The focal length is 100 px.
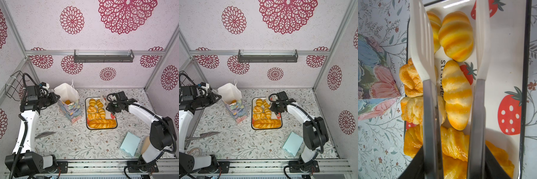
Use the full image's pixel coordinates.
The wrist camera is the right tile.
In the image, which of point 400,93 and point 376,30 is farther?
point 376,30

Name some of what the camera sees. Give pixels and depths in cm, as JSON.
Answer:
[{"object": "tray", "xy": [509, 62], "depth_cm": 17.2}, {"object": "striped croissant", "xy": [457, 94], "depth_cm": 18.2}, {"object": "long braided loaf", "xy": [452, 147], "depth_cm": 18.9}]

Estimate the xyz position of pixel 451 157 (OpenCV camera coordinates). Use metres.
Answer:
(0.009, 0.125, 0.199)

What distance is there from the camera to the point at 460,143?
0.598 feet

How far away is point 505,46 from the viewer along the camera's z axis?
17.5cm

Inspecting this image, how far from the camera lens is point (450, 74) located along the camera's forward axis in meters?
0.19

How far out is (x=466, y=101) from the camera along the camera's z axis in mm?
182

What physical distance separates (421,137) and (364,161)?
13.76 inches

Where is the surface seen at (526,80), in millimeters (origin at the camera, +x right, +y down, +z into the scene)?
(127, -14, 151)

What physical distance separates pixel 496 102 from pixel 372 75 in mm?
303

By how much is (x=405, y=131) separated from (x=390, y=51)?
0.23 meters

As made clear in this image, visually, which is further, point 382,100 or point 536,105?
point 382,100

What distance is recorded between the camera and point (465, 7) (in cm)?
20.7

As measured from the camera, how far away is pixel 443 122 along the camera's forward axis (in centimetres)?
21.8

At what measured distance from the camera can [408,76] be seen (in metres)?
0.23

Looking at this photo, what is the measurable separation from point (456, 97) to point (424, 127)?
11.7 cm

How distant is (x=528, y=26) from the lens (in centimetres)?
14.8

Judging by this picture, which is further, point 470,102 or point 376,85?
point 376,85
